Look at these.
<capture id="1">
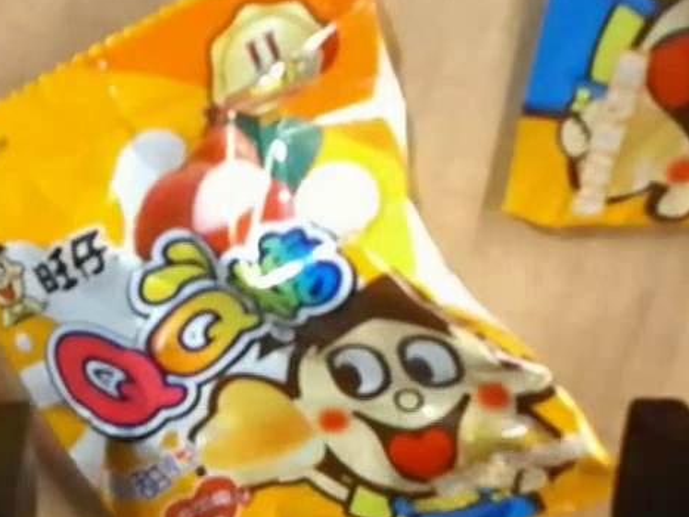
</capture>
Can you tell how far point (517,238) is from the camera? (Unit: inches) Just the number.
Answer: 7.8
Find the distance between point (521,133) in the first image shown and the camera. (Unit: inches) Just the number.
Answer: 7.6
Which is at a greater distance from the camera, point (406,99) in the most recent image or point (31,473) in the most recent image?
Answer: point (406,99) in the most recent image
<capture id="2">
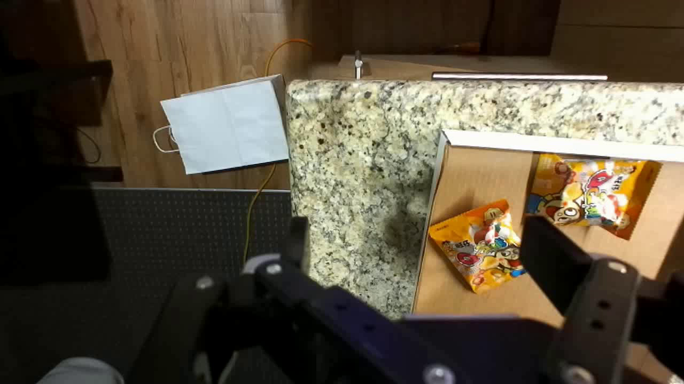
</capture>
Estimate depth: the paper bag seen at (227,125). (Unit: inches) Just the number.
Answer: 48.5
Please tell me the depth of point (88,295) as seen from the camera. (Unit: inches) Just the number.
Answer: 62.6
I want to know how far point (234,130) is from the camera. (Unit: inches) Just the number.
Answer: 48.7
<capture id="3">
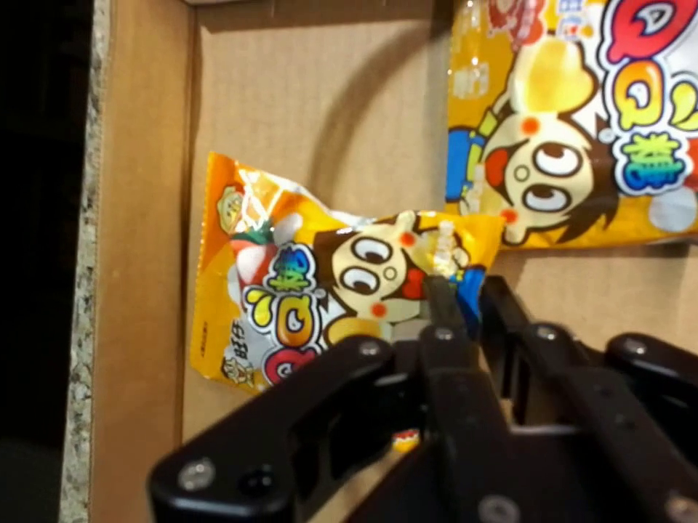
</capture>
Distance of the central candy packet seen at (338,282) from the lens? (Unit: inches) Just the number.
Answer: 7.0
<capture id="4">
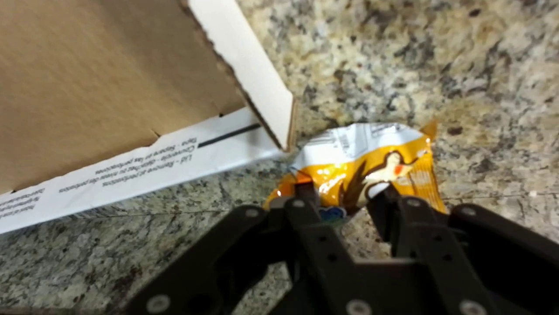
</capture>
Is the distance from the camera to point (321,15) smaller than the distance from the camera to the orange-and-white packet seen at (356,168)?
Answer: yep
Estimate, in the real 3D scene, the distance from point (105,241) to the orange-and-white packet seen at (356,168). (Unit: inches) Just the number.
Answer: 7.9
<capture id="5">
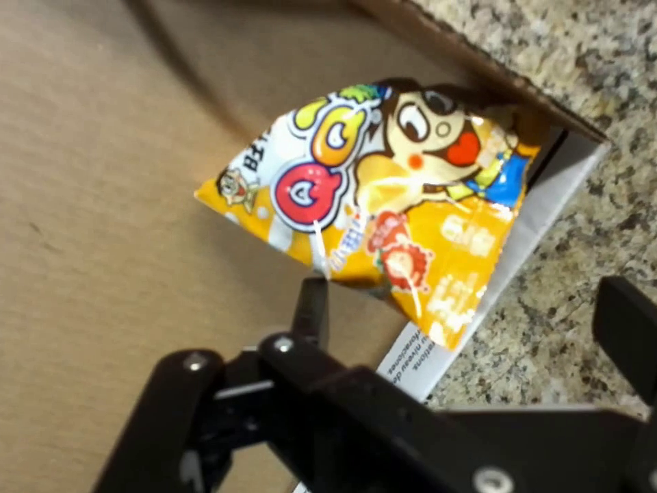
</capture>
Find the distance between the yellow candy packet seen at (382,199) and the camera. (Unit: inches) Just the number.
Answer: 5.8
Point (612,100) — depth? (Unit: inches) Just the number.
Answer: 7.6
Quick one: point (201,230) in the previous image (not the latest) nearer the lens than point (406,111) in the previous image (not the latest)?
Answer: nope
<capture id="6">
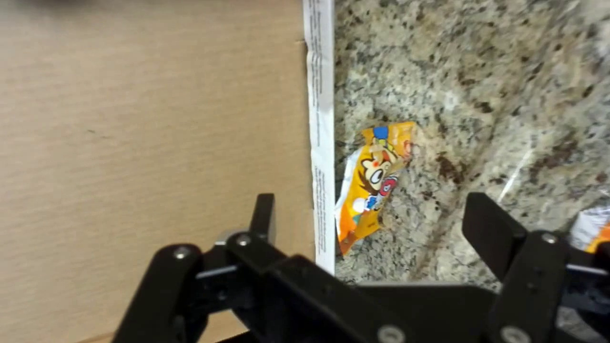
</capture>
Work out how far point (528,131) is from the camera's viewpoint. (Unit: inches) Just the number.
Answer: 8.2
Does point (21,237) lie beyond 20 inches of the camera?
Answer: nope
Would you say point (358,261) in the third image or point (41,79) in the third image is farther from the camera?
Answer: point (41,79) in the third image
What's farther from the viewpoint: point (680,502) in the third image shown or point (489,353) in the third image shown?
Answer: point (489,353) in the third image shown
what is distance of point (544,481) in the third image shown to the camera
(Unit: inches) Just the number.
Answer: 3.3
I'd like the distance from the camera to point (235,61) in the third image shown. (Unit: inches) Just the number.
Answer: 8.5
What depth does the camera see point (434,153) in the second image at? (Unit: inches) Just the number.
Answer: 16.2
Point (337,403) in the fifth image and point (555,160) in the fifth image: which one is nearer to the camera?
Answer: point (337,403) in the fifth image
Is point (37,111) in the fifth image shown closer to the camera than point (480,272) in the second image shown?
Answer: yep
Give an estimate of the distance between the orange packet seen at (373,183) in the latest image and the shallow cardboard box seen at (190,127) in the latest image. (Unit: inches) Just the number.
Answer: 6.0
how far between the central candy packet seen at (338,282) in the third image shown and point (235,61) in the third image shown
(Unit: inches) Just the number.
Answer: 4.1
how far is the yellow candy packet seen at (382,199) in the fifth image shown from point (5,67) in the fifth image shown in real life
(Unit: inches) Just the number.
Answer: 4.8
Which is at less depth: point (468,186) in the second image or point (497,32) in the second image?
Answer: point (468,186) in the second image
